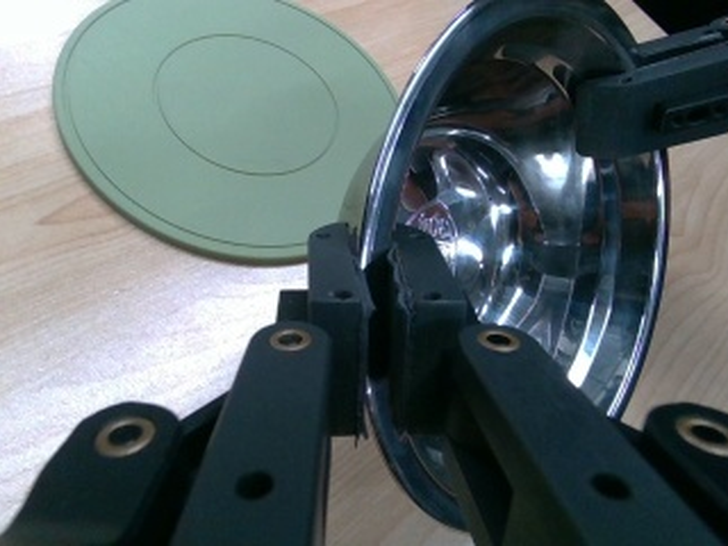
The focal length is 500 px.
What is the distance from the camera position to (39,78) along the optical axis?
0.192 meters

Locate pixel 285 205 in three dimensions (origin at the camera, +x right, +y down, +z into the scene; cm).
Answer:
(-3.3, -2.8, 20.6)

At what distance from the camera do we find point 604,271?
7.00 inches

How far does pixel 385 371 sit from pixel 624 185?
123 millimetres

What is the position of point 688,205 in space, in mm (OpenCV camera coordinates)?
(203, -42, 321)

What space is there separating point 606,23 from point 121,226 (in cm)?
16.6

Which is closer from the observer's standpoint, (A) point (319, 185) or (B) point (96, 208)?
(B) point (96, 208)

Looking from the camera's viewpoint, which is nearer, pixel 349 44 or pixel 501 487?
pixel 501 487

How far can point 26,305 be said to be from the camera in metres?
0.156

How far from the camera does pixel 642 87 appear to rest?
0.138m

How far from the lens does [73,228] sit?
172mm

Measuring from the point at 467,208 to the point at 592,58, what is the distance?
5.4 centimetres

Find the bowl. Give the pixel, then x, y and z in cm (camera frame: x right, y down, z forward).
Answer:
[522, 214], at (5.4, -2.0, 17.2)

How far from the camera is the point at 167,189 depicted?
0.188 meters

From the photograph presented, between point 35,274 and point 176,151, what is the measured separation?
0.071 metres

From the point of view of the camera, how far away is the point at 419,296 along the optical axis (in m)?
0.081

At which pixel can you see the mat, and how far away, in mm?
[217,112], 213 mm

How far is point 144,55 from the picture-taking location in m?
0.212
